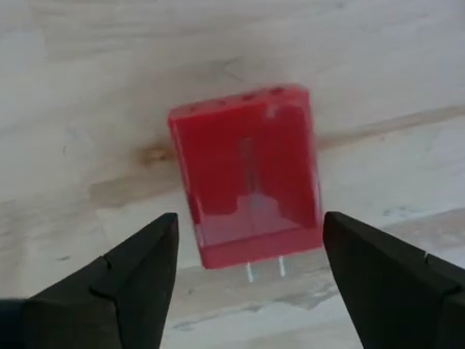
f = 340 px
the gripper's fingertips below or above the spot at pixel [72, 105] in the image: Below.
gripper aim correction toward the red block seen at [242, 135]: Left 0.002 m / up 0.026 m.
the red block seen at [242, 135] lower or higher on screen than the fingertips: Higher.
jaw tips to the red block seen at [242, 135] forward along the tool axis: 0.014 m.
